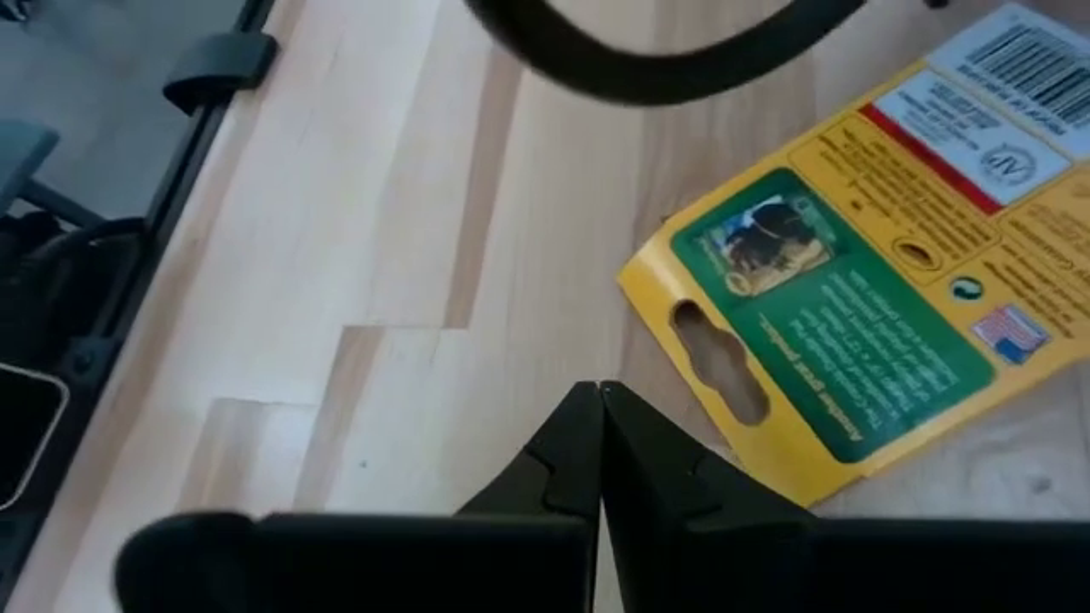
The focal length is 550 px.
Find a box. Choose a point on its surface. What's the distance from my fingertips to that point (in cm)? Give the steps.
Where the fingertips would meet: pixel (600, 404), depth ≈ 10.9 cm
Box: pixel (857, 292), depth ≈ 11.6 cm
Forward = object depth − fingertip depth = 11.6 − 10.9 = 0.7 cm
Right of the fingertips ≈ 5.5 cm
Down from the fingertips ≈ -2.2 cm
Distance = √(forward² + right² + down²) = √(0.7² + 5.5² + (-2.2)²) = 6.0 cm
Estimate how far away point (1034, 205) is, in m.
0.11
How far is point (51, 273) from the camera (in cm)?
19.2
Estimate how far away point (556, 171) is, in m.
0.17
